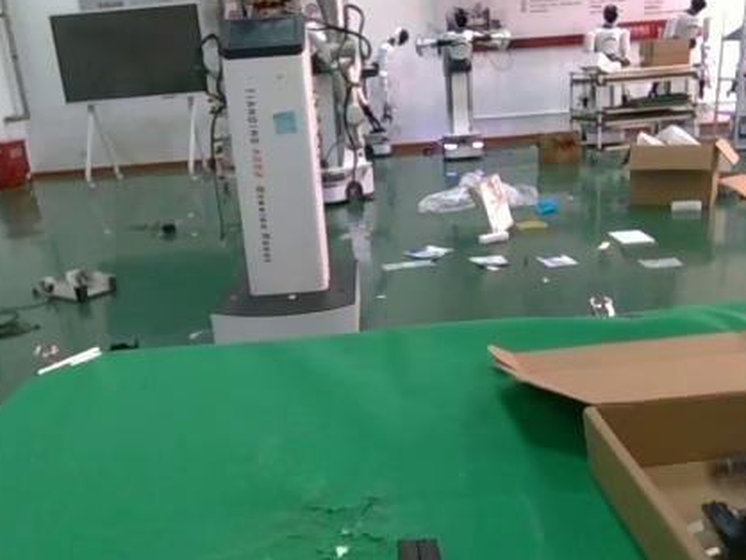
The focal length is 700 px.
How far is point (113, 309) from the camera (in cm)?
346.8
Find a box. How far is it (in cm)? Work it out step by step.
Pixel: (661, 54)
Edges: (641, 53), (689, 51)
Span in pixels = √((689 - 641)² + (53 - 51)²) = 48 px
Real span ≈ 36.8 cm
Depth = focal length · real span / span in pixels = 700 · 36.8 / 48 = 536.7 cm
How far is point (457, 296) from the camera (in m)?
3.164
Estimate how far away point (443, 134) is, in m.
6.468
